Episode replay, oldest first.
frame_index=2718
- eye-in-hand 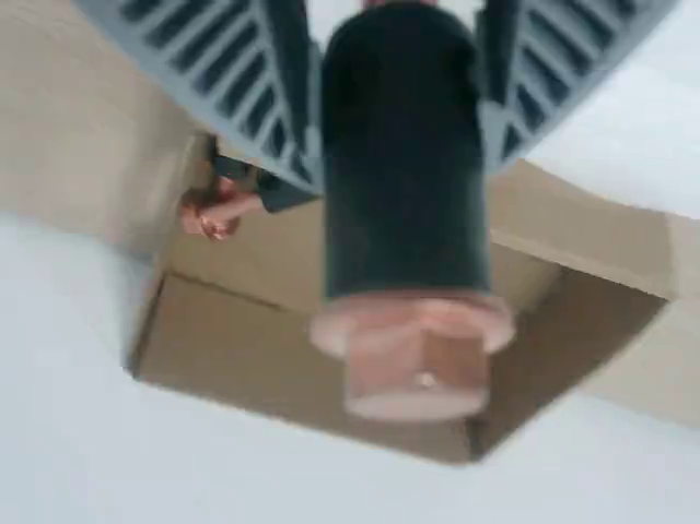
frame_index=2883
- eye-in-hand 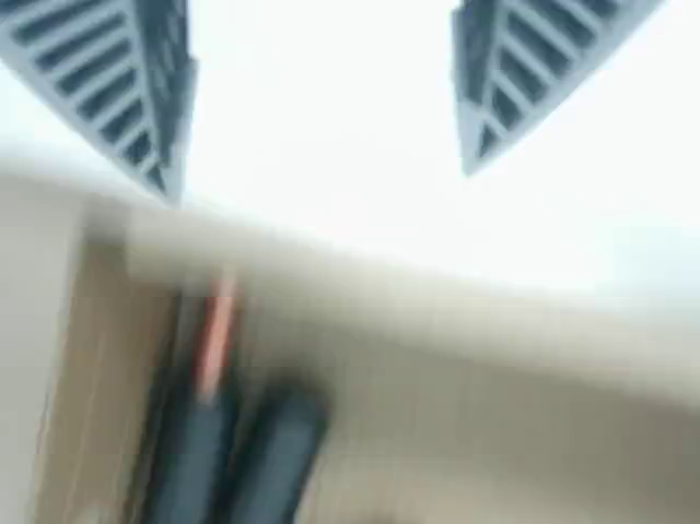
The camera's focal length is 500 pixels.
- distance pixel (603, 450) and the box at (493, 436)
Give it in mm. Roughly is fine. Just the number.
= 41
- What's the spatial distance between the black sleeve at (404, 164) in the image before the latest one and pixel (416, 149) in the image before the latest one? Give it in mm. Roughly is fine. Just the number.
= 4
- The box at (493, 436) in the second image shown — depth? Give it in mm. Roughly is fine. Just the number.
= 206
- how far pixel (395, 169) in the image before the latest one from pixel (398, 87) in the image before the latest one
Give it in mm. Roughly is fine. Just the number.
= 20
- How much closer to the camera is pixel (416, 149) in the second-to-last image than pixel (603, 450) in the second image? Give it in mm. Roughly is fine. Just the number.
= 90
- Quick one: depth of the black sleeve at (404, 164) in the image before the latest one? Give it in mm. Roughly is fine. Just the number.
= 104
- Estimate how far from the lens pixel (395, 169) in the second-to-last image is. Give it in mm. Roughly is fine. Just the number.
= 105
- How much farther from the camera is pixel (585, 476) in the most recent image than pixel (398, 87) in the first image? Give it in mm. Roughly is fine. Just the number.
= 85
